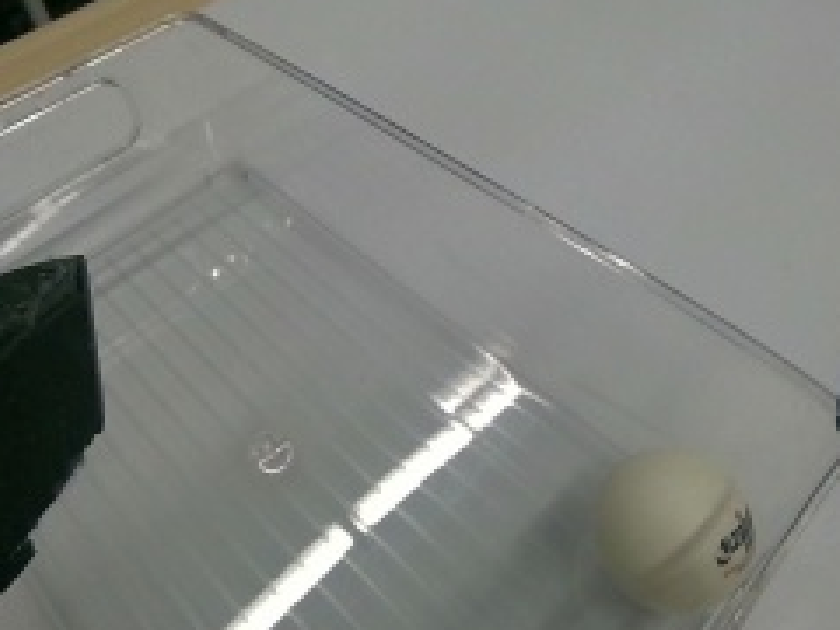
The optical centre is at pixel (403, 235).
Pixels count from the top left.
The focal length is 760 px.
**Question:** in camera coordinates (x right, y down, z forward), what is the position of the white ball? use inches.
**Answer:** (2.6, 2.6, 7.3)

